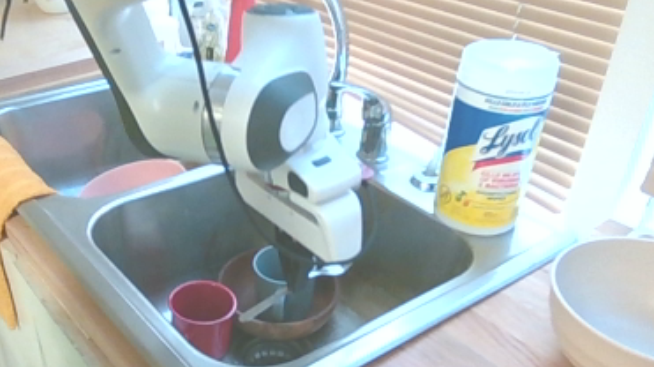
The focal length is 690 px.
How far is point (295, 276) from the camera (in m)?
0.841
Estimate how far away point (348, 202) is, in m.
0.712
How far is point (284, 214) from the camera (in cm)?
78.3
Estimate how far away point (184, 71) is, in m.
0.637
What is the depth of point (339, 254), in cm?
72.7
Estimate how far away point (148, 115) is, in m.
0.642
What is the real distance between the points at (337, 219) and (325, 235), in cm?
2.1
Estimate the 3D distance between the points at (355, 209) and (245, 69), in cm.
19.0
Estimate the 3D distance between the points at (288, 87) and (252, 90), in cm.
3.5
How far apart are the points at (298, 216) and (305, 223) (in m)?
0.013
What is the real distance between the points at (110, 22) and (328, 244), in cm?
31.0
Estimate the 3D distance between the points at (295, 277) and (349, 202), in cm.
16.0
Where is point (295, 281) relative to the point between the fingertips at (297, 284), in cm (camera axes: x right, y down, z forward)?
-0.4, -0.5, -2.1
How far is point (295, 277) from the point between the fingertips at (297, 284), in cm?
2.8
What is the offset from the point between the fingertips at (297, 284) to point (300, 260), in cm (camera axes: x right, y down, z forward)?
0.0, -3.0, -4.5
